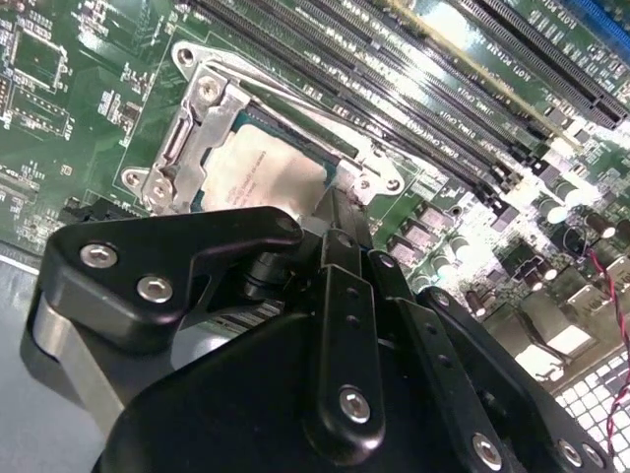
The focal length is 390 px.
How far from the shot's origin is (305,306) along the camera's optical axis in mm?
96

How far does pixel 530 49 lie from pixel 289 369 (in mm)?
135

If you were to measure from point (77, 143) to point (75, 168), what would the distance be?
11 mm

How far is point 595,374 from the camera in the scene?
0.173 metres

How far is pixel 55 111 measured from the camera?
0.497 feet

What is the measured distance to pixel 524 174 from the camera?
15.0 cm

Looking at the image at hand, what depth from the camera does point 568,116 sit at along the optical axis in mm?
153

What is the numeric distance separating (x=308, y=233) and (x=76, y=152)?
109 millimetres

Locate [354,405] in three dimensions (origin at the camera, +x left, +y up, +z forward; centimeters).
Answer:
(-0.7, -2.8, 6.3)

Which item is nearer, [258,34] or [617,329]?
[258,34]

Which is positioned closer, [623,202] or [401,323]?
[401,323]

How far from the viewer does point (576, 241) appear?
16.9 cm

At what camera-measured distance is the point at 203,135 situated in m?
0.150

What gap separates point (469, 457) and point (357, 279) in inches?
1.84

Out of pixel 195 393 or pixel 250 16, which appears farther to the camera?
pixel 250 16

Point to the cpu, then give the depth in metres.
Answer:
[261, 177], 0.158 metres

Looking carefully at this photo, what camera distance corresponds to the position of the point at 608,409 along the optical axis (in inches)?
6.43

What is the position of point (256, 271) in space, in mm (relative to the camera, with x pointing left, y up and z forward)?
(16, -10, 107)
